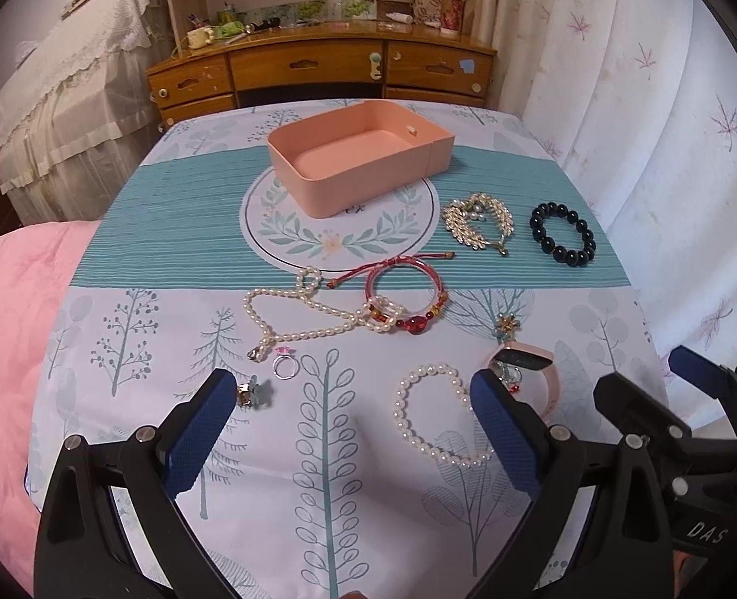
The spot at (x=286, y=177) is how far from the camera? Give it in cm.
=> About 27.4 centimeters.
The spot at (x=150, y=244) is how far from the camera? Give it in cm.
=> About 25.4 centimeters.
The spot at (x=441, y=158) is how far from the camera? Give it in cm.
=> About 29.7 centimeters.
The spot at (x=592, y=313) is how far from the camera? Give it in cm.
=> About 22.6 centimeters.
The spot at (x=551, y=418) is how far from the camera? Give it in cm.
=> About 18.0 centimeters.
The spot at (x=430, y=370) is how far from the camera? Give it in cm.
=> About 19.7 centimeters.
